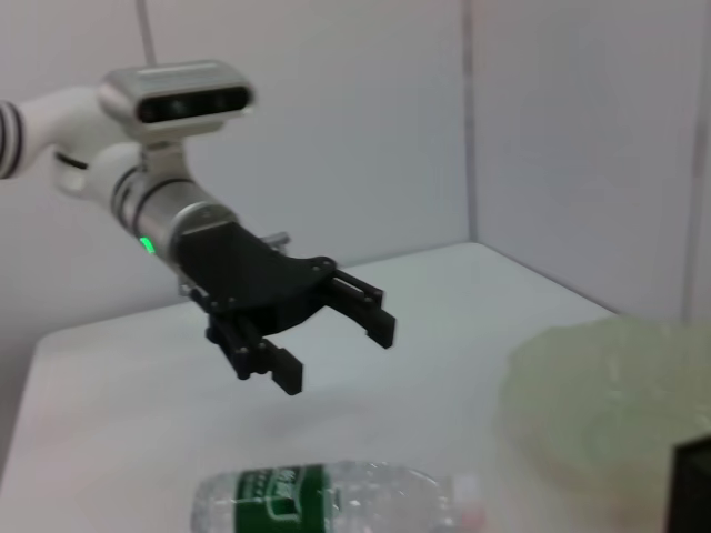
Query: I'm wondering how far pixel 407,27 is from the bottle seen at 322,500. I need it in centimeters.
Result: Approx. 65.1 centimeters.
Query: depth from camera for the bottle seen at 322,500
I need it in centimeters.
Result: Approx. 40.3 centimeters.
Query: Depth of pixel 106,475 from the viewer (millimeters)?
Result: Approx. 541 millimeters.
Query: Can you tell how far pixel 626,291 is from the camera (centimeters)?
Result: Approx. 70.0 centimeters.
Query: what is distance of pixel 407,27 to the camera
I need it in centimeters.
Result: Approx. 86.9 centimeters.
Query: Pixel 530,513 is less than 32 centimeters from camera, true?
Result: No.
